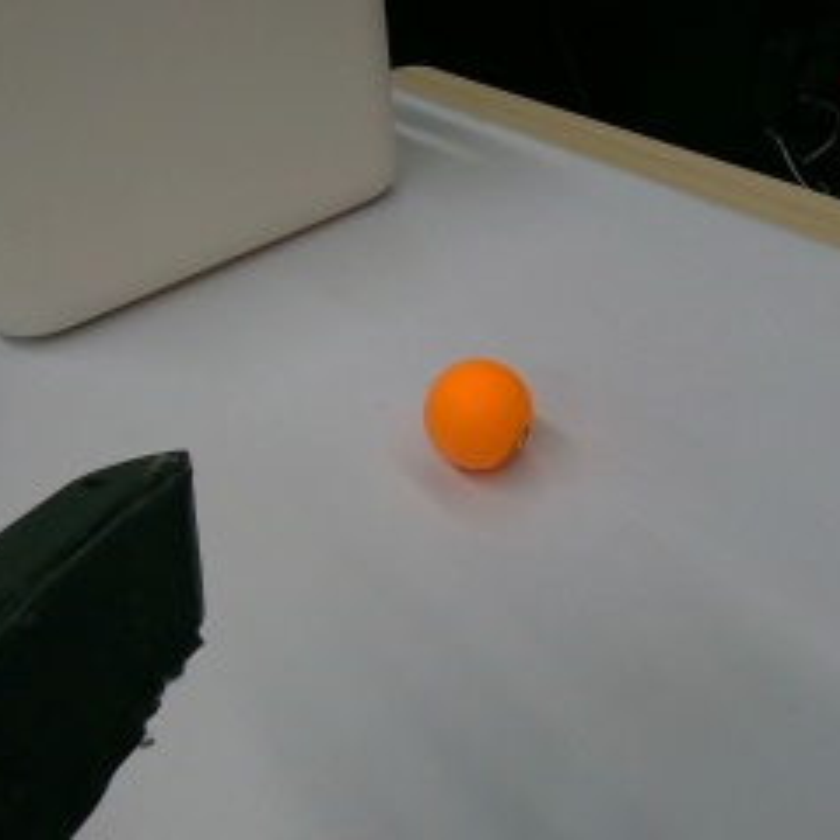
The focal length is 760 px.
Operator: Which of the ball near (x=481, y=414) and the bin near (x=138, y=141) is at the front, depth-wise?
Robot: Going with the ball.
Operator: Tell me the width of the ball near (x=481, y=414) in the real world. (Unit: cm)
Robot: Just about 3.8 centimetres.
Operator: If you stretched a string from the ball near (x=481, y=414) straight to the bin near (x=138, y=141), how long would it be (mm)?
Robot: Estimated: 210 millimetres.
